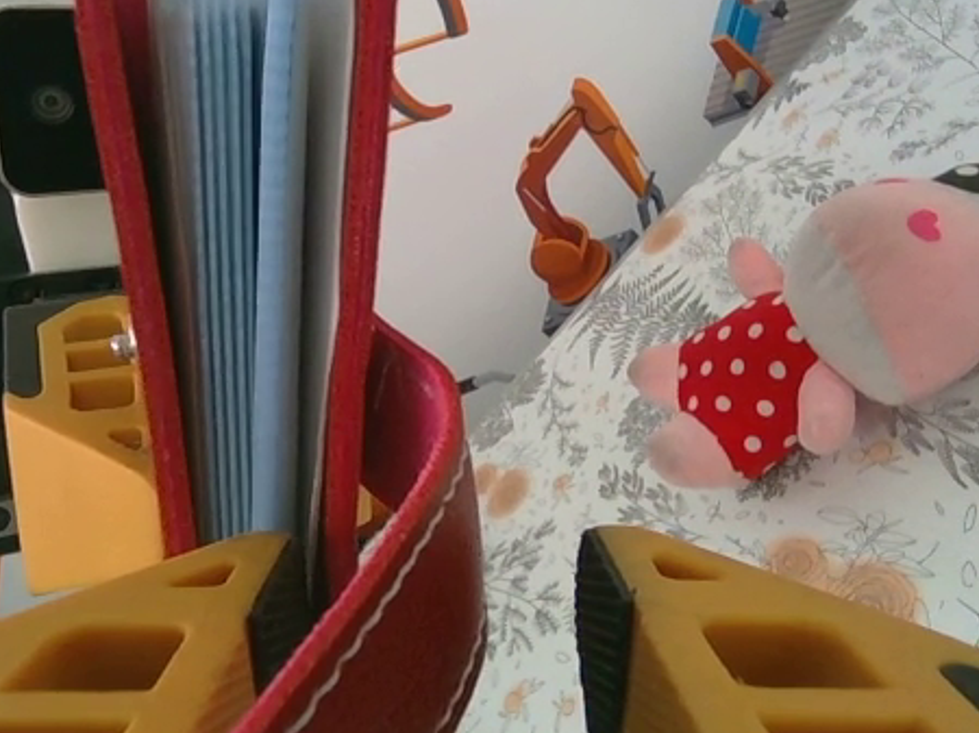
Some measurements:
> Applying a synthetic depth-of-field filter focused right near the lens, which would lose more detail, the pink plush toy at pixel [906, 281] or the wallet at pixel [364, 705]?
the pink plush toy
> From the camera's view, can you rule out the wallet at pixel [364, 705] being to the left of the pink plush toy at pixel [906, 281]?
no
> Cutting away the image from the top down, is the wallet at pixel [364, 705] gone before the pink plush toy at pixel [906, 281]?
no
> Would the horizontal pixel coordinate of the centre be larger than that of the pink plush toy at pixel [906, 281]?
no
